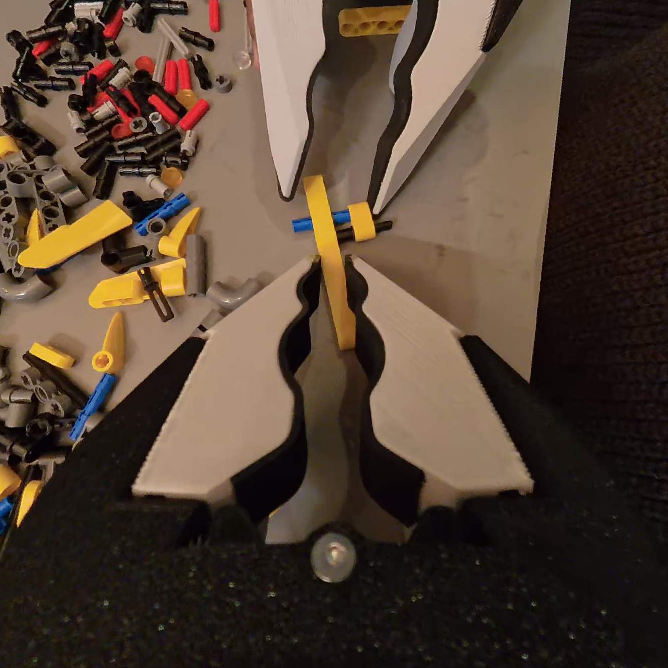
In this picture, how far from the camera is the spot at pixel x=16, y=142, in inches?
6.4 in
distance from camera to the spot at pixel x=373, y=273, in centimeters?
12.1 cm
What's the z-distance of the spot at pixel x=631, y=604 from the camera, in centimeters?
5.4 cm
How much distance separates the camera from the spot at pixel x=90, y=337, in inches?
6.0 in
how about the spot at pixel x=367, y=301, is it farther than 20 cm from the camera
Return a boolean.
false
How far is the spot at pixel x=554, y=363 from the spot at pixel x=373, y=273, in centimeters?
7.9 cm
